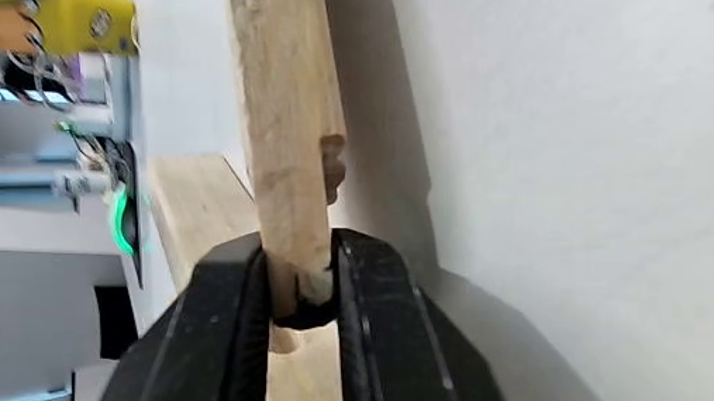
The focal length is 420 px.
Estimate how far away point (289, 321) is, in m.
0.09
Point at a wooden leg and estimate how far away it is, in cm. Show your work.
Pixel: (282, 56)
Edge pixels: (242, 81), (335, 68)
Span in the image = √((335 - 242)² + (81 - 68)²) = 94 px
Physical span ≈ 2.0 cm
Depth = focal length · physical span / span in the image = 420 · 2.0 / 94 = 8.9 cm
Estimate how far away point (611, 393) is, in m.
0.07
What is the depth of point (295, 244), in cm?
8.7
